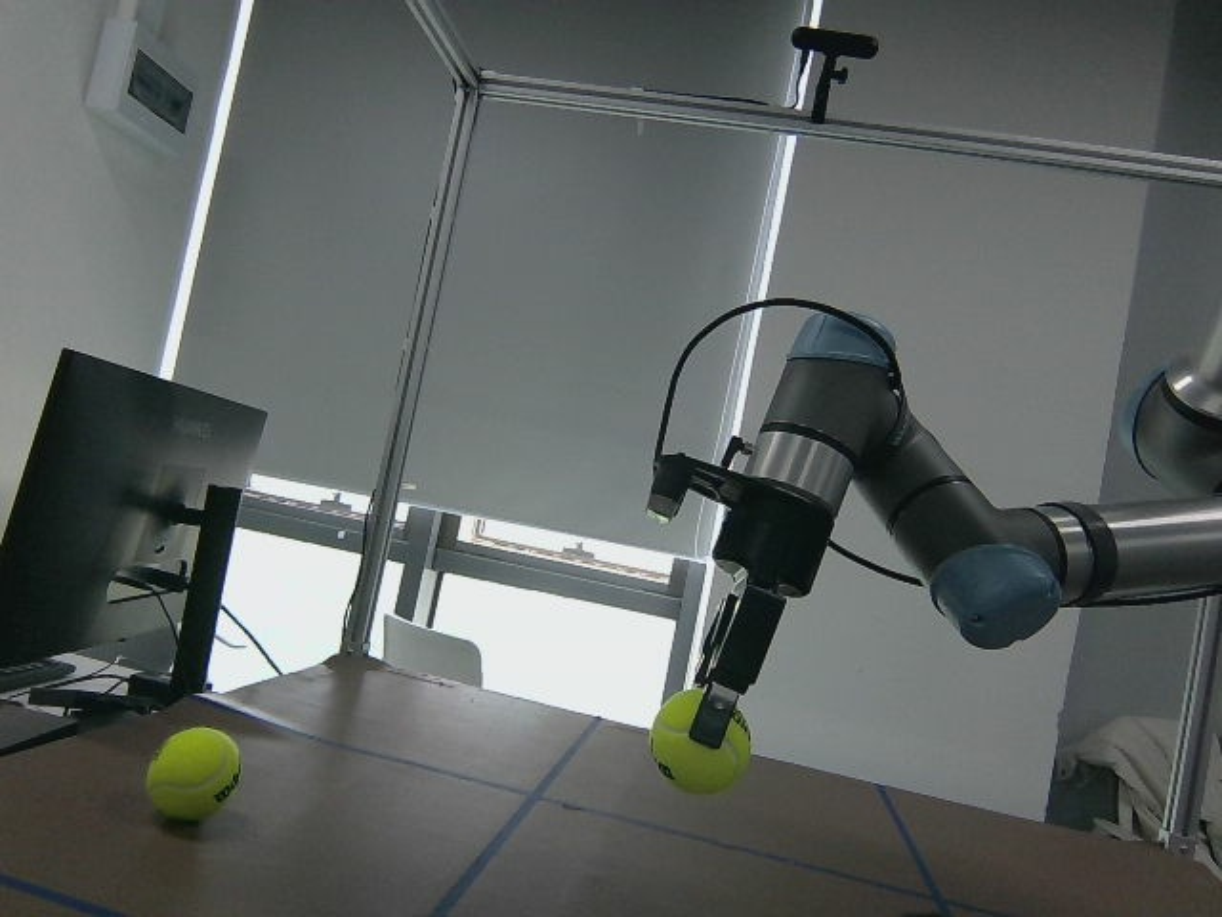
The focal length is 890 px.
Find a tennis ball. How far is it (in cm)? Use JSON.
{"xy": [193, 774], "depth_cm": 66.6}
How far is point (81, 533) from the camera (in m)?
0.933
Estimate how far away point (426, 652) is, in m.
2.118
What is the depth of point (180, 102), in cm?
247.4
